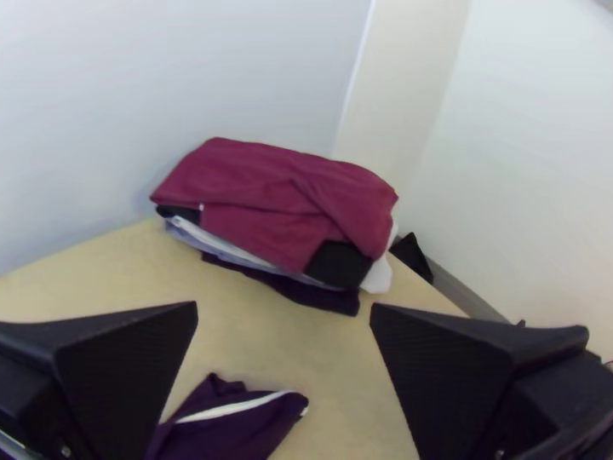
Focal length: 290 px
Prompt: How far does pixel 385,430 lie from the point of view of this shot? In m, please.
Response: I'd say 0.27 meters.

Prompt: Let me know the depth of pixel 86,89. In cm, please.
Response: The camera is 31 centimeters from pixel 86,89.

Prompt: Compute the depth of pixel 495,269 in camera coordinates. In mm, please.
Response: Roughly 1472 millimeters.

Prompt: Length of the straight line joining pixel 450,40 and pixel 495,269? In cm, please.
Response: Looks like 128 centimeters.

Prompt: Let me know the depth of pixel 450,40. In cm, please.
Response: Somewhere near 110 centimeters.

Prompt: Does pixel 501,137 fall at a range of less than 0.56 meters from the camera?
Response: No

